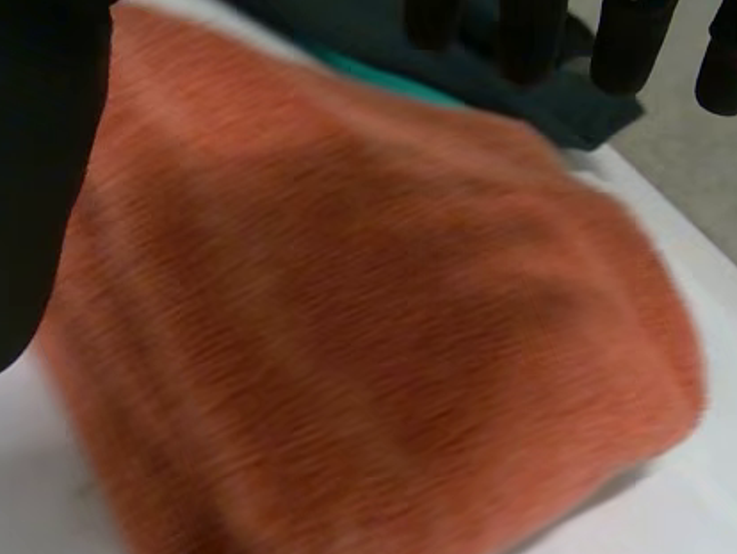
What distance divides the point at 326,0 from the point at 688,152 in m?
0.472

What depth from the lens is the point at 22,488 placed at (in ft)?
0.485

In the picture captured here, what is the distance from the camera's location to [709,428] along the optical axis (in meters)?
0.336

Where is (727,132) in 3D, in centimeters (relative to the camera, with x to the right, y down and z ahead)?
(36.7, -14.8, 71.0)

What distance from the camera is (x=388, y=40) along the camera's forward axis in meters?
0.450

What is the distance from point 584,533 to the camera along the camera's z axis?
228 mm

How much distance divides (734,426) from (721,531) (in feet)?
0.331

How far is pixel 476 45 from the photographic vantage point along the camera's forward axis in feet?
1.695

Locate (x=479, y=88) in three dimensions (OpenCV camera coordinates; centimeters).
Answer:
(7.5, -12.7, 48.1)

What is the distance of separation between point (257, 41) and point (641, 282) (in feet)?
0.914

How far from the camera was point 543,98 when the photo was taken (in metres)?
0.553

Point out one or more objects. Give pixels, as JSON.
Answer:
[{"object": "towel", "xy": [372, 407]}]

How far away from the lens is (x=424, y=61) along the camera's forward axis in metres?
0.460

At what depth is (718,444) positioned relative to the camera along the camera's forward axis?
0.330m
